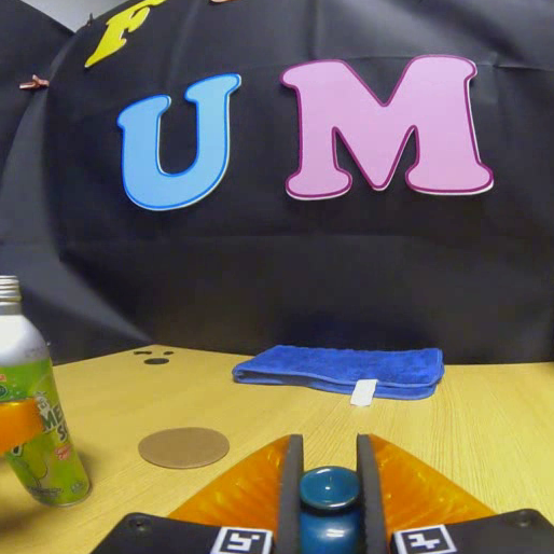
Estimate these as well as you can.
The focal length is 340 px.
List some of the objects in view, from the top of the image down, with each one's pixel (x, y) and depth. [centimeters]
1. pink letter: [430, 99], 50.8 cm
2. blue letter: [147, 184], 66.6 cm
3. blue towel: [406, 374], 50.9 cm
4. round brown coaster: [189, 447], 29.9 cm

